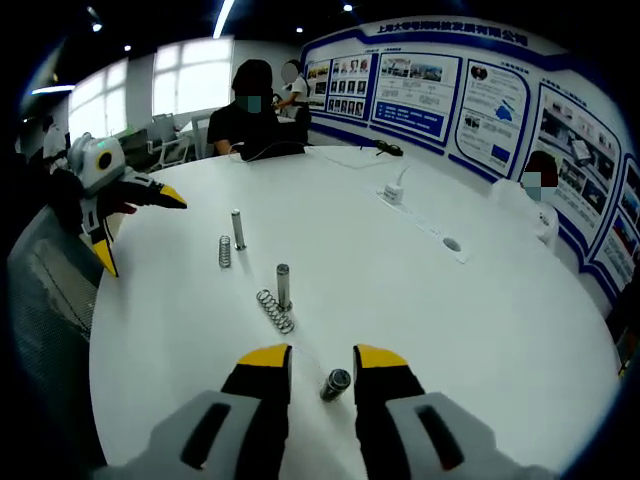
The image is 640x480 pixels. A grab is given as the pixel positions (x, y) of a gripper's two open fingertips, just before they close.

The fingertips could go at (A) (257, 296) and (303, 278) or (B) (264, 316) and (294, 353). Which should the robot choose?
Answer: A

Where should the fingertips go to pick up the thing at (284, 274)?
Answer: [[267, 275], [291, 311]]

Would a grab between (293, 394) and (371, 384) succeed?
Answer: Yes

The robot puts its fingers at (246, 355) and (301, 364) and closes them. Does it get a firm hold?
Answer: No

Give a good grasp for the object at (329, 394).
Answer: [[313, 375], [354, 400]]

